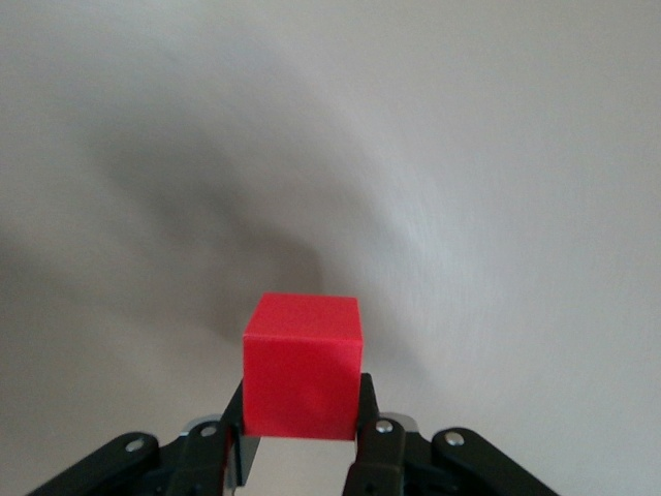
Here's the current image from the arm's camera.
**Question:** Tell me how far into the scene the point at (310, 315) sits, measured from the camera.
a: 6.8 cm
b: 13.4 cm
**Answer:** b: 13.4 cm

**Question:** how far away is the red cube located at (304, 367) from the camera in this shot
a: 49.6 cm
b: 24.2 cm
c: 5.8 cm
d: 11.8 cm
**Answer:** d: 11.8 cm

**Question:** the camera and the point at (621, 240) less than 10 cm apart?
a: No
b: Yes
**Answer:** a: No

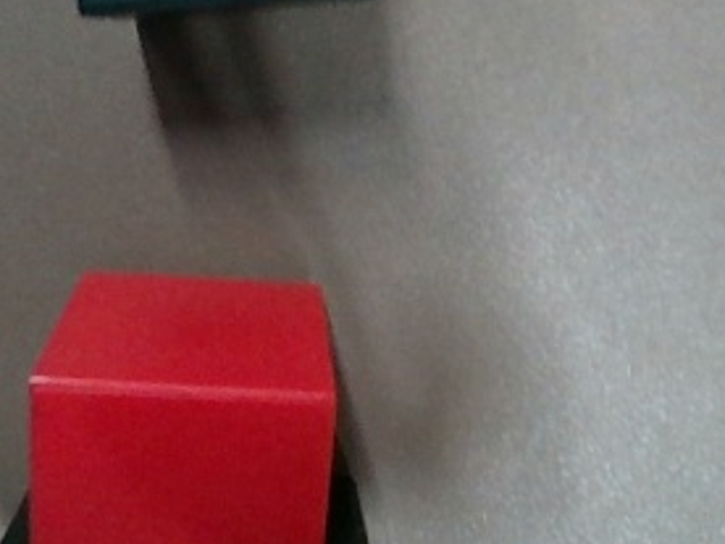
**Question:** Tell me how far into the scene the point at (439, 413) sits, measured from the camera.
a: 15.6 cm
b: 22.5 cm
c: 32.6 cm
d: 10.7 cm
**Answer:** a: 15.6 cm

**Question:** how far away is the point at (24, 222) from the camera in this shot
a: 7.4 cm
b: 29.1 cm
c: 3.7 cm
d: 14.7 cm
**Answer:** d: 14.7 cm

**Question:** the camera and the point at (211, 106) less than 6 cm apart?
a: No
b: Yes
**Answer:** a: No

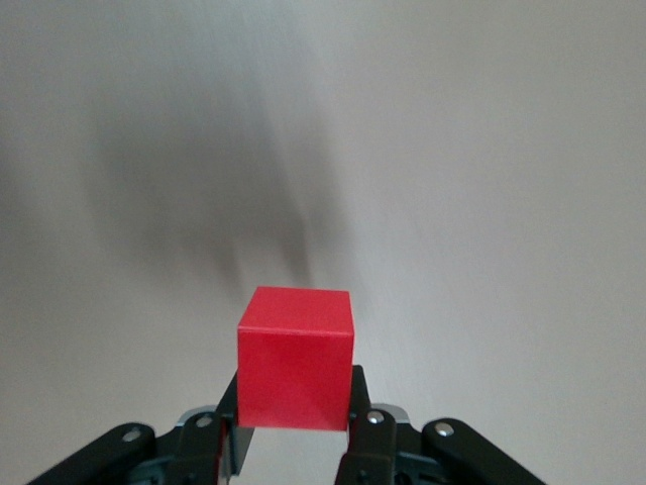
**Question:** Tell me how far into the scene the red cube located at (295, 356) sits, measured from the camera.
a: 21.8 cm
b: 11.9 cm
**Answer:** b: 11.9 cm

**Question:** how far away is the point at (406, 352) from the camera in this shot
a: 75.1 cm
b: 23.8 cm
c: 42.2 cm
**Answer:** b: 23.8 cm

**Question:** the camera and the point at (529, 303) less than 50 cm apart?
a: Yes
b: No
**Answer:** a: Yes

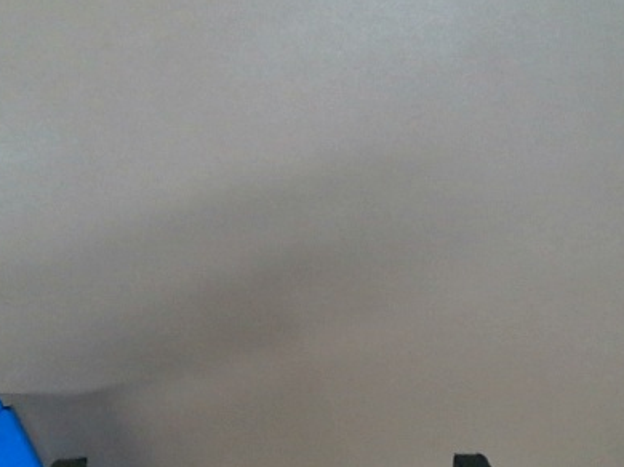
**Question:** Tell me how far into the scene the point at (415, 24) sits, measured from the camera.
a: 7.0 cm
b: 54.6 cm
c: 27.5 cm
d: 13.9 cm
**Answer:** b: 54.6 cm

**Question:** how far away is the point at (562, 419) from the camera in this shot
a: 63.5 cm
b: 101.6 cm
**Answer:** a: 63.5 cm

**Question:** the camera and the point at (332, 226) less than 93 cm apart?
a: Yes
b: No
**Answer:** a: Yes

